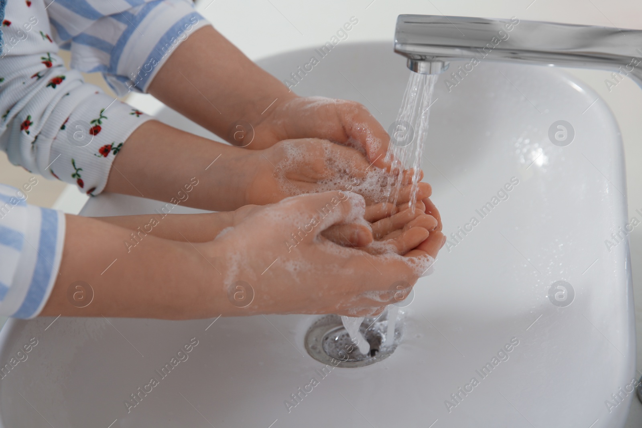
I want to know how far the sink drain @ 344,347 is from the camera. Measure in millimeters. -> 559
